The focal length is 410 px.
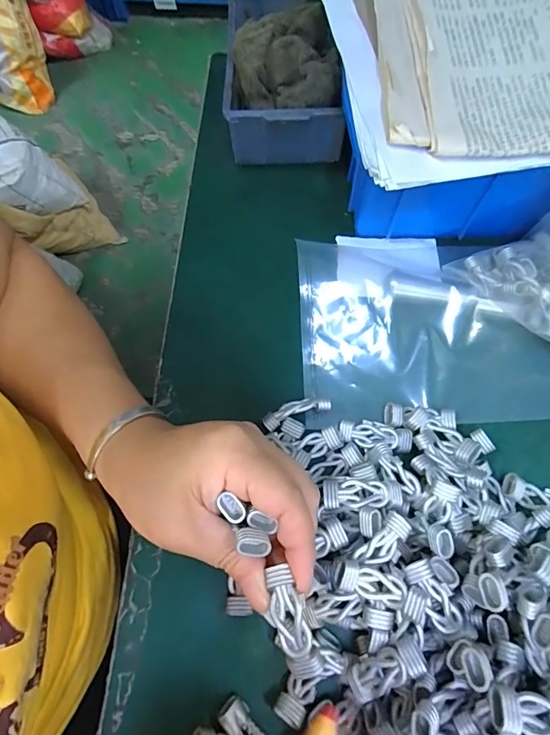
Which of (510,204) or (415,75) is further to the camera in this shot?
(510,204)

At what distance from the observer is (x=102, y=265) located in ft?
4.198

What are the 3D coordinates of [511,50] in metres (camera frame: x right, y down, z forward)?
(0.148, -0.198, 0.252)

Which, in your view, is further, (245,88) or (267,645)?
(245,88)

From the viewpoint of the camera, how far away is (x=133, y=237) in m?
1.306

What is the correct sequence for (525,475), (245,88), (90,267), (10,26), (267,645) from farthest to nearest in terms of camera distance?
(10,26), (90,267), (245,88), (525,475), (267,645)

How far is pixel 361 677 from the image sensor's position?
210 millimetres

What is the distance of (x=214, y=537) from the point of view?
0.195 m

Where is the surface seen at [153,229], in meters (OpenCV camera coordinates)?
(-0.381, -0.434, 1.287)

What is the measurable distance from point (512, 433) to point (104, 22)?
241.5 centimetres

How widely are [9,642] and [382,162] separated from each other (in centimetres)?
30.2

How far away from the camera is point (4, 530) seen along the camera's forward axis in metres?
0.185

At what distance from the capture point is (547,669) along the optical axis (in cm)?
19.0

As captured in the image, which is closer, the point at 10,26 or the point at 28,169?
the point at 28,169

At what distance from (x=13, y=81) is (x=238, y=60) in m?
1.905

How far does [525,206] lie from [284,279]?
17.8cm

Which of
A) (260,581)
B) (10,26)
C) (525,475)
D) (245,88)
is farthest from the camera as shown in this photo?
(10,26)

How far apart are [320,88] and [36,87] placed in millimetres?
1947

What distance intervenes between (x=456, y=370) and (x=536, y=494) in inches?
3.51

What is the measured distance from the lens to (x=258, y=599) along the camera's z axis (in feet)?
0.622

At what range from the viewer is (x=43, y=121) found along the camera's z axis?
1.606 m

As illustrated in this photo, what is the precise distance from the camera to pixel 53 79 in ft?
5.670

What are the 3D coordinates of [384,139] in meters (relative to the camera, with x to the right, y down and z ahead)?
(0.062, -0.130, 0.232)
